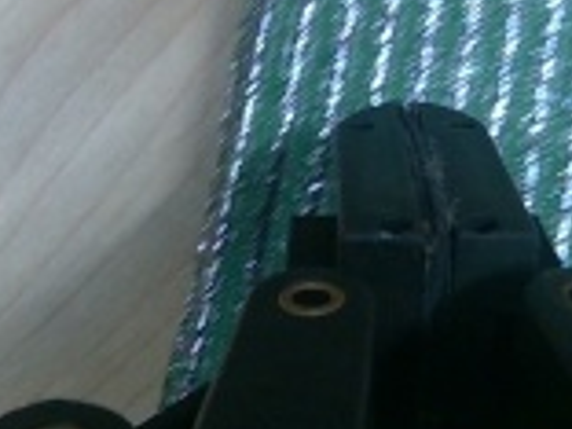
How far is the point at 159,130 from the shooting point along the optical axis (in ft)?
0.44

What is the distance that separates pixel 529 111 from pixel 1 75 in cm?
8.6

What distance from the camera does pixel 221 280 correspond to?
12.6 centimetres

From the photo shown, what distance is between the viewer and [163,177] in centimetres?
13.2

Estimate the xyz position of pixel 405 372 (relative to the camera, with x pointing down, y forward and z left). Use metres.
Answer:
(0.016, 0.084, -0.012)

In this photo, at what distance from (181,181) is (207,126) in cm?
1.0

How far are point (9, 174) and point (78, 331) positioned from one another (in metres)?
0.03

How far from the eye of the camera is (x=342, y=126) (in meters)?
0.10

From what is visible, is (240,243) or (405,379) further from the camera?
(240,243)

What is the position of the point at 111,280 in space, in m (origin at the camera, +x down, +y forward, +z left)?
(0.010, 0.131, 0.028)

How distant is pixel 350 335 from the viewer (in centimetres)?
7.0

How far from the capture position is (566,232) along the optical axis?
11.5 cm

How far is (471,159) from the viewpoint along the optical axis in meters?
0.09

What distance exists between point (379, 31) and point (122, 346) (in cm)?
6.4

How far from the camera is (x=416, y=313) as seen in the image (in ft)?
0.27

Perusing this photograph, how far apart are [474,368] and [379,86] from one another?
50 mm

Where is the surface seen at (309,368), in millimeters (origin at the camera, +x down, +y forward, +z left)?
(12, 66, -2)

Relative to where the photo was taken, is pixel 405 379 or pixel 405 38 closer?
pixel 405 379

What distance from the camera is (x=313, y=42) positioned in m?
0.12
